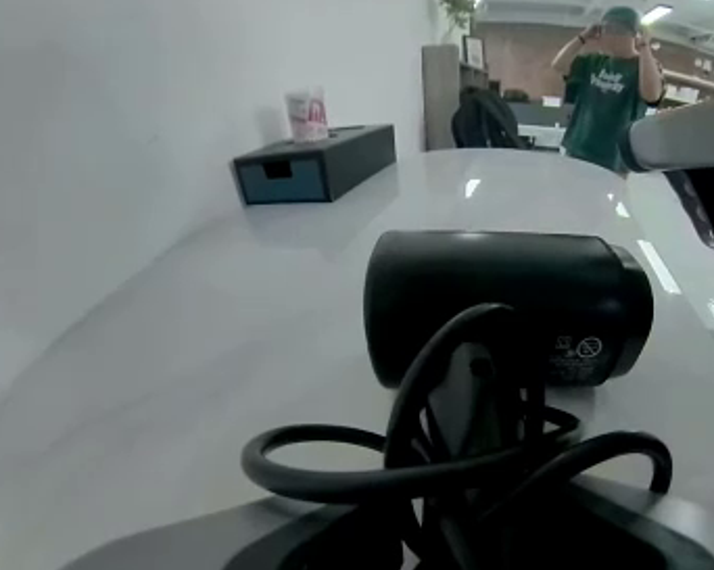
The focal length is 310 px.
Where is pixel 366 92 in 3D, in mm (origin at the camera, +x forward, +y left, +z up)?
(793, 2, 500)

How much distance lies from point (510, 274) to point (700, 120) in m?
0.10

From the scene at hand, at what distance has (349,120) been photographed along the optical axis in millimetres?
745

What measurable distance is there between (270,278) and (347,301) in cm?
8.7

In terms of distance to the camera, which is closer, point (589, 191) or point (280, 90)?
point (589, 191)

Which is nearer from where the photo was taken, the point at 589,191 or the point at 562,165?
the point at 589,191

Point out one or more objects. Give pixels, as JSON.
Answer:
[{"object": "cord", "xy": [324, 458]}]

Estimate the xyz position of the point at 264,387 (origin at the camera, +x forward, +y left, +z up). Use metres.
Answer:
(0.181, 0.054, -0.056)

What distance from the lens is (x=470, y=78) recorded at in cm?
125.0

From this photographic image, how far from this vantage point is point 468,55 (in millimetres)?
1711

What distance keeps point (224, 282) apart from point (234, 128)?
288mm

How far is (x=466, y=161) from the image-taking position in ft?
1.79

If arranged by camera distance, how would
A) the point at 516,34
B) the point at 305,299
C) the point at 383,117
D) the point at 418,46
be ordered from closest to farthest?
1. the point at 305,299
2. the point at 383,117
3. the point at 418,46
4. the point at 516,34

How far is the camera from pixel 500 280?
0.11 meters

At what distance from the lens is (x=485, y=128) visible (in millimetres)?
1104

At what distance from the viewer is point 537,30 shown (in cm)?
377.4

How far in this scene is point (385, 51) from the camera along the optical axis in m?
0.85

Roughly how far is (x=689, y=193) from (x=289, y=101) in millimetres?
484
